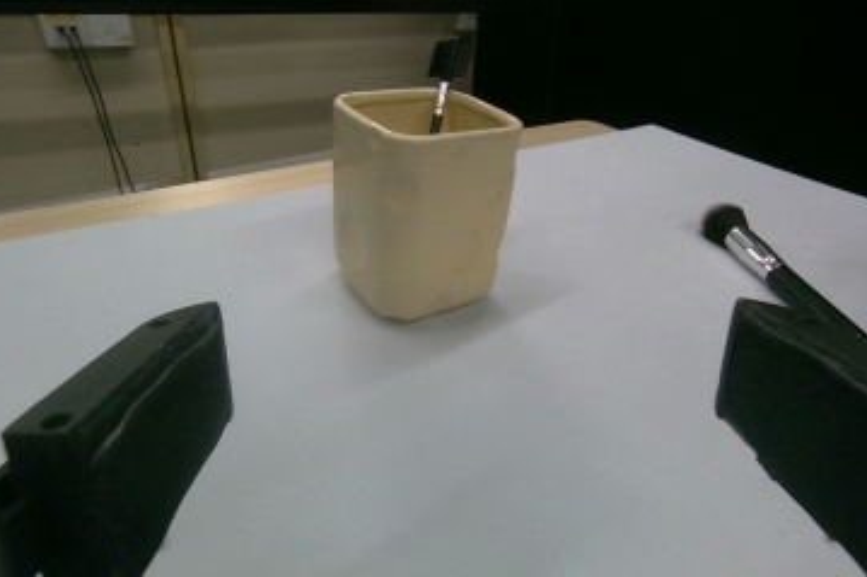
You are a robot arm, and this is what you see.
(1) I want to know how far the cup at (421,182) is from the camera. Measure in cm.
Solution: 24.3 centimetres
(2) I want to know how far the brush handle at (788,283) is from the camera. Measure in cm.
Solution: 34.2 centimetres
(3) Can I get the width of the cup at (421,182)? Measure in cm.
Solution: 9.5 centimetres
(4) Estimate how far the cup at (421,182) lies from the brush handle at (788,283) in the physical scene. Measure in cm.
Solution: 26.5 centimetres
